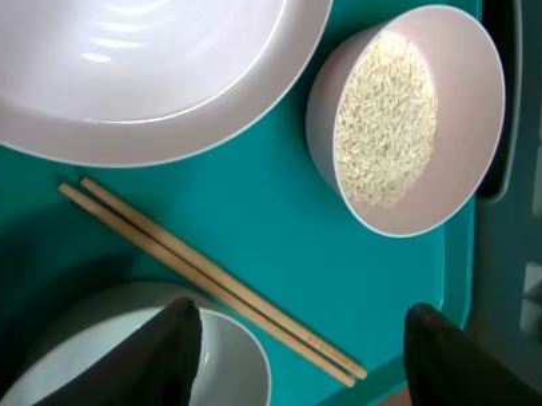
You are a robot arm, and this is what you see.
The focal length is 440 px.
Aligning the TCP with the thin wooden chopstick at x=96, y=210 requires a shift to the left.
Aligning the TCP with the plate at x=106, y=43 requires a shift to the left.
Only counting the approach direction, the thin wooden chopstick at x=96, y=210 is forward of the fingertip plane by 0.09 metres.
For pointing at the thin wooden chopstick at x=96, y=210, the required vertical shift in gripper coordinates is down.
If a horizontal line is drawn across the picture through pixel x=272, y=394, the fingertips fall above it.
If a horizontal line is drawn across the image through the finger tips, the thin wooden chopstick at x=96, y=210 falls above it.
